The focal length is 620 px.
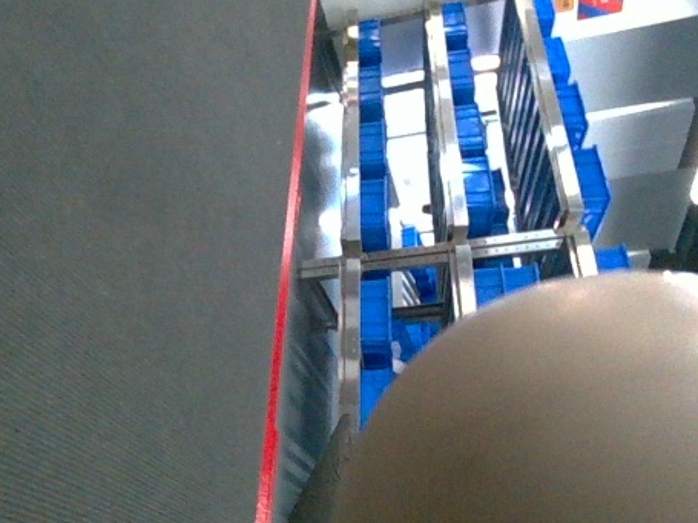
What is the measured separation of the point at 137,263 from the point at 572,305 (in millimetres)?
286

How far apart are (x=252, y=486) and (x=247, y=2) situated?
0.44 m

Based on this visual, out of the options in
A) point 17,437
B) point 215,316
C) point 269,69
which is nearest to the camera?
point 17,437

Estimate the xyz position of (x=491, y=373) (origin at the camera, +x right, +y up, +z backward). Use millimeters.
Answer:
(19, -15, -83)

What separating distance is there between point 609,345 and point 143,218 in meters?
0.31

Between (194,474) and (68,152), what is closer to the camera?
(68,152)

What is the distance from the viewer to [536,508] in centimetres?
7.2

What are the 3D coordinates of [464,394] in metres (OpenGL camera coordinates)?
(0.016, -0.018, -0.084)

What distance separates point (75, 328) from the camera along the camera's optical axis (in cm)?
27.3

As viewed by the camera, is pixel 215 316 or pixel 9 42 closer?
pixel 9 42

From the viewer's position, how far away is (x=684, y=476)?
0.226 feet

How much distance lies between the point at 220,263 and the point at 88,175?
0.533 ft

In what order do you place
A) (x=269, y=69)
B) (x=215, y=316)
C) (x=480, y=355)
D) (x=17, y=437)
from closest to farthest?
(x=480, y=355) < (x=17, y=437) < (x=215, y=316) < (x=269, y=69)

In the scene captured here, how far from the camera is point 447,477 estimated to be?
0.257 ft

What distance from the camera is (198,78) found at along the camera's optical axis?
45.0cm

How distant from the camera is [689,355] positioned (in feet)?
0.25

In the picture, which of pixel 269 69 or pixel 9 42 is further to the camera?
pixel 269 69

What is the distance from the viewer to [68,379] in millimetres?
263

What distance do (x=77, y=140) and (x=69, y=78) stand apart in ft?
0.10

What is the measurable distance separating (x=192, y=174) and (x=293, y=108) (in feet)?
1.05

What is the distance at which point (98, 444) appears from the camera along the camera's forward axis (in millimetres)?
278

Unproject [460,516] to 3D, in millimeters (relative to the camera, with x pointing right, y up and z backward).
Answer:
(14, -32, -75)

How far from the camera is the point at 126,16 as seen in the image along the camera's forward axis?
1.162ft
